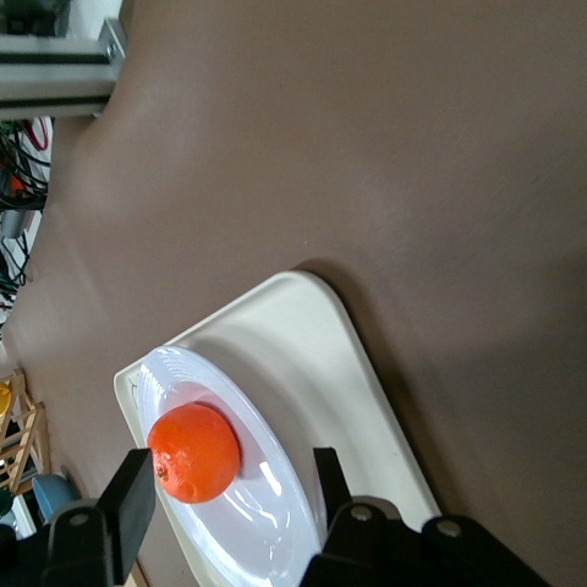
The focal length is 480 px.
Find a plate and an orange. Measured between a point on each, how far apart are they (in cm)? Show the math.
Plate: at (256, 532), depth ~ 33.3 cm
Orange: at (196, 457), depth ~ 30.1 cm
Offset in the image plane ~ 7.4 cm
Depth offset = 33.3 - 30.1 = 3.2 cm
Total distance = sqrt(offset in the image plane**2 + depth offset**2) = sqrt(7.4**2 + 3.2**2) = 8.1 cm
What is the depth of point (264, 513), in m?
0.323
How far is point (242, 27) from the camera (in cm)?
25.4
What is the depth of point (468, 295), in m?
0.203
